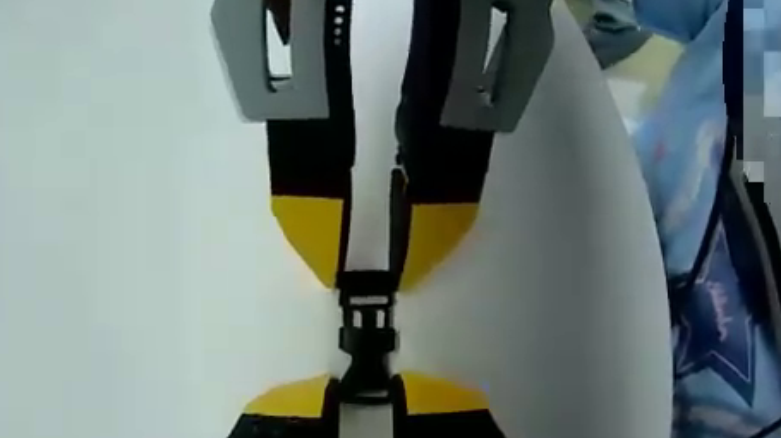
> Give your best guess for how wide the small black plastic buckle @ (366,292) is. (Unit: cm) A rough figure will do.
2 centimeters.
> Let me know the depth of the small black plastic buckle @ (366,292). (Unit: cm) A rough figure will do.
13 centimeters.
